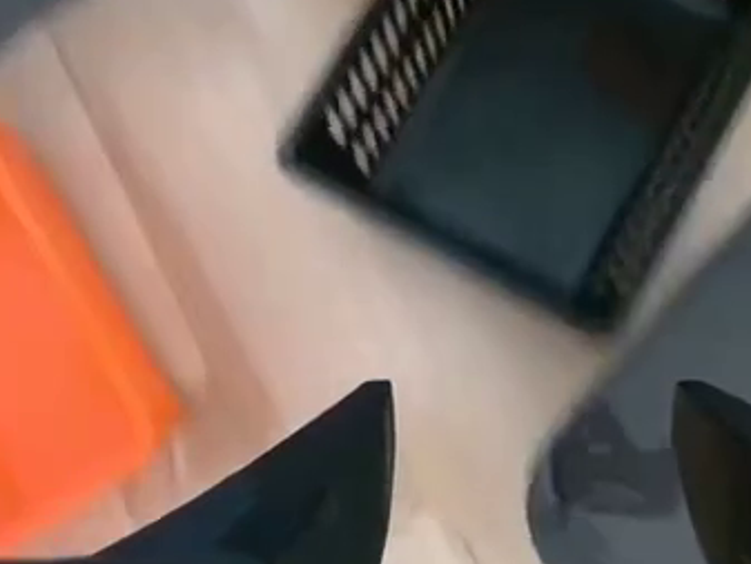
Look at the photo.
- Avoiding the black basket near x=518, y=114: gripper up or down in frame?
- Down.
- Advancing 10cm: do the gripper fingertips pass the black basket near x=518, y=114? (yes/no)
- No.
- which direction does the black basket near x=518, y=114 have to move sideways to be centered in the pic?
- Left.
